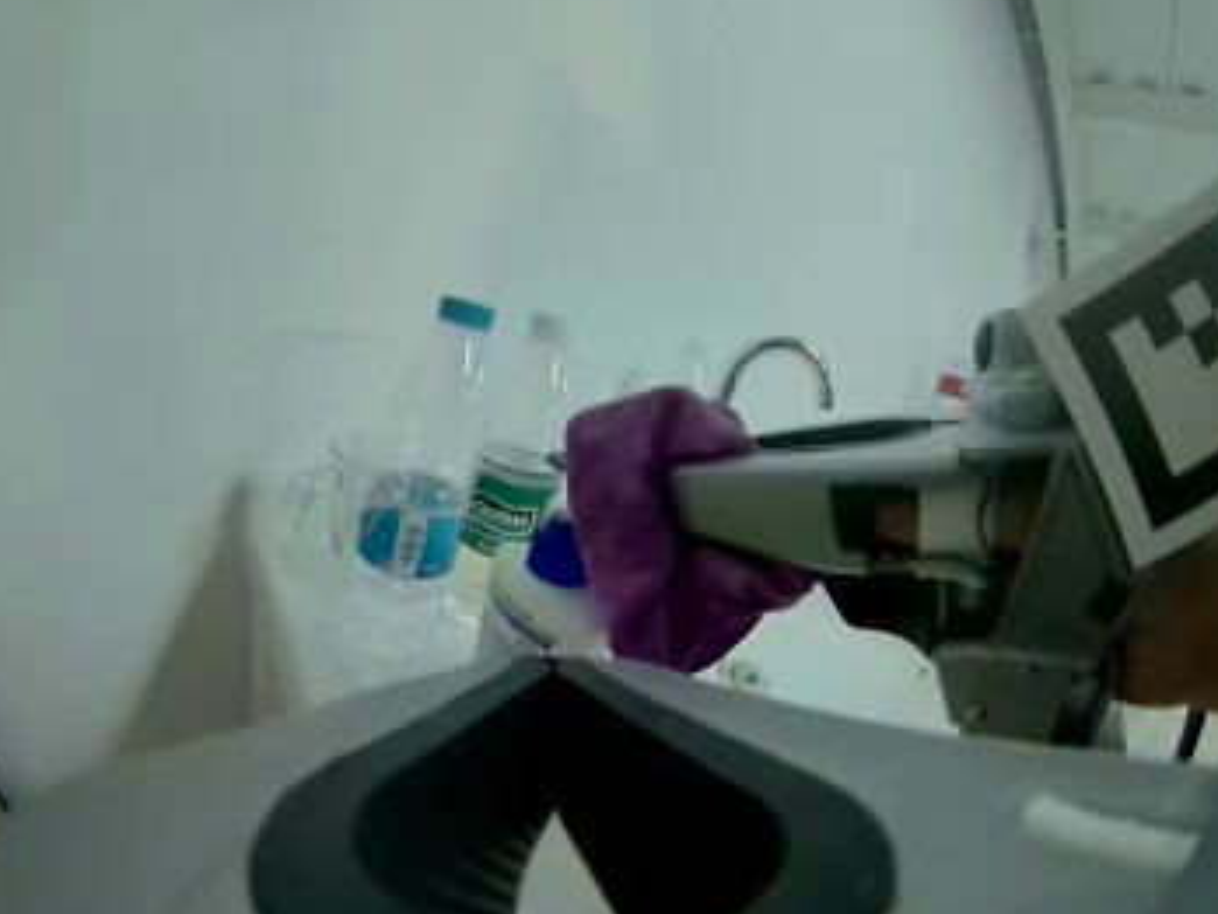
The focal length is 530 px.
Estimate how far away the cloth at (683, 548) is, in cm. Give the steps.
True span ≈ 9.9 cm
Opposite edges: (613, 400), (730, 647)
Apparent span = √((730 - 613)² + (647 - 400)²) = 273 px
Distance = focal length × true span / apparent span = 530 × 9.9 / 273 = 19.2 cm
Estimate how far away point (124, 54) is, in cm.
26.8
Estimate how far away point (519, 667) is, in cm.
9.8
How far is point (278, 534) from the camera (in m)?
0.357
